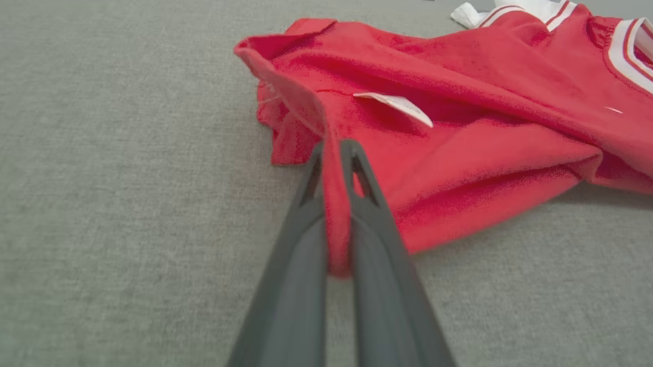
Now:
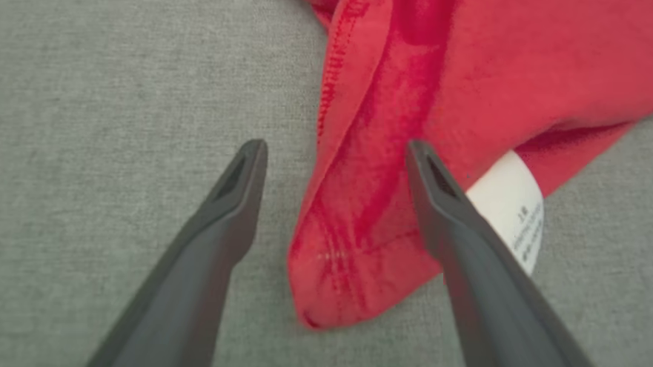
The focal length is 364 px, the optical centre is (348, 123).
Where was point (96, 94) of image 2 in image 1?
[28, 358]
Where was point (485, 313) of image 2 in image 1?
on the gripper
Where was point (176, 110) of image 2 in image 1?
out of view
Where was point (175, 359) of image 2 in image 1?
on the gripper
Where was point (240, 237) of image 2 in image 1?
on the gripper
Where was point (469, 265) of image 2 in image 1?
on the gripper
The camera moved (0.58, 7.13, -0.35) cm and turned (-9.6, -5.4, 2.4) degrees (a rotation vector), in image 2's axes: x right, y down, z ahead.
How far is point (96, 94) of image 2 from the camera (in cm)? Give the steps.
Same point in image 1: (28, 358)
Lens distortion: too large to triangulate
Estimated depth ≈ 13.6 cm
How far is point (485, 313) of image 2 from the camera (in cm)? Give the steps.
Same point in image 1: it moves with the camera, so can't triangulate
Estimated depth ≈ 6.1 cm
